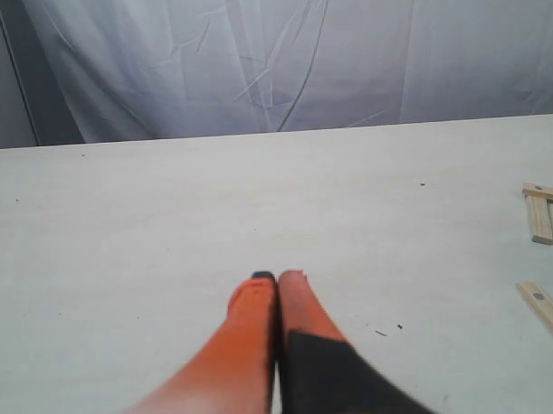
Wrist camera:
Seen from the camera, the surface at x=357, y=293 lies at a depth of 15.6 inches.
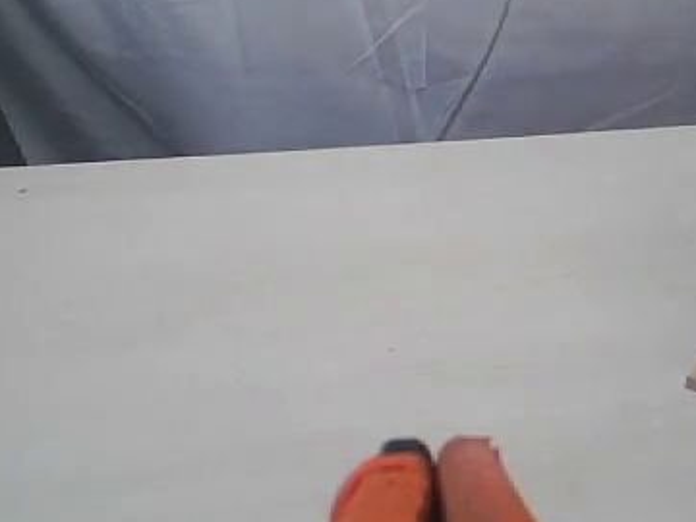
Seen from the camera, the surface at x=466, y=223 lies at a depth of 23.2 inches.
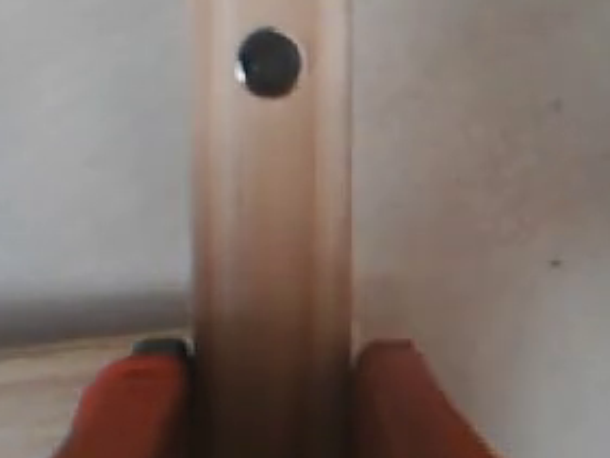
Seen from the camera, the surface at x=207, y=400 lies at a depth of 4.2 inches.
